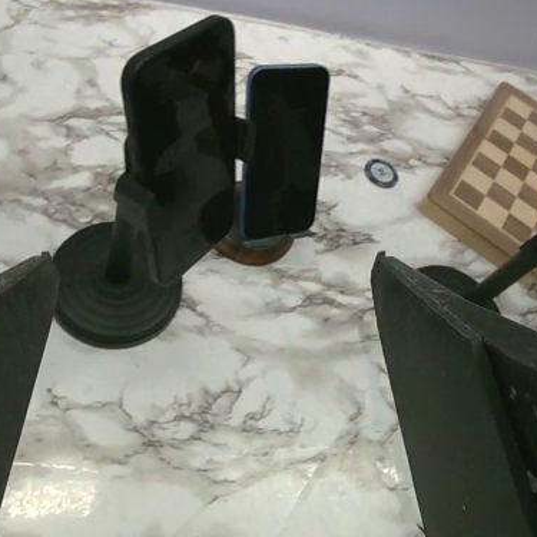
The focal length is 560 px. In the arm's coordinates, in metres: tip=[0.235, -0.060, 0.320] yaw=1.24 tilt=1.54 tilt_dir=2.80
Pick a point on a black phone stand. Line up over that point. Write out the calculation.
Black phone stand: pixel (110, 307)
Where the gripper would land: (117, 492)
Offset right in the image ≈ -0.023 m
Offset up in the image ≈ 0.129 m
Image right, in the arm's axes = (cos(yaw), sin(yaw)) = (cos(1.24), sin(1.24)) = (0.325, 0.946)
Image up, in the arm's axes = (-sin(yaw), cos(yaw)) = (-0.946, 0.325)
Move = offset right × image right + offset up × image up = -0.023 × (0.325, 0.946) + 0.129 × (-0.946, 0.325) = (-0.130, 0.020) m
Goal = tip + move = (0.235, -0.060) + (-0.130, 0.020) = (0.105, -0.040) m
Distance to move = √((-0.130)² + 0.020²) = 0.132 m
Lined up before moving (within 0.02 m)? 0.132 ≥ 0.02, so no
